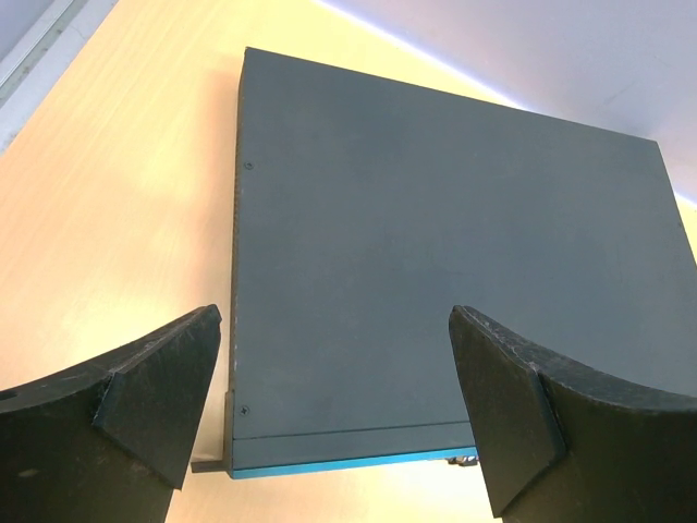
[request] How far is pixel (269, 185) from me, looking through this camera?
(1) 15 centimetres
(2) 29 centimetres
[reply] 2
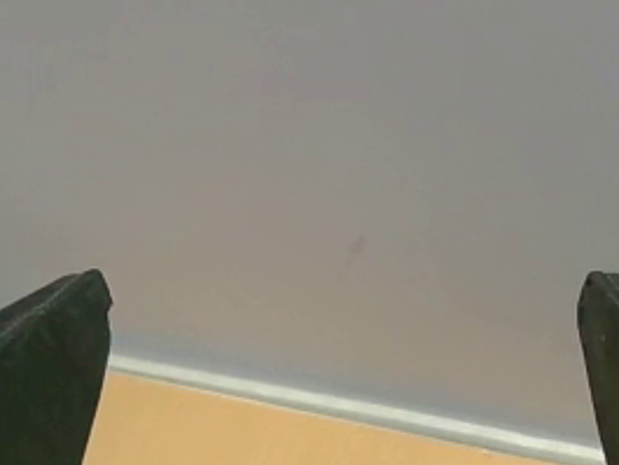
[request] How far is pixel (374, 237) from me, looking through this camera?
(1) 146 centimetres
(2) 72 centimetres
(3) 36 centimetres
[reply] 3
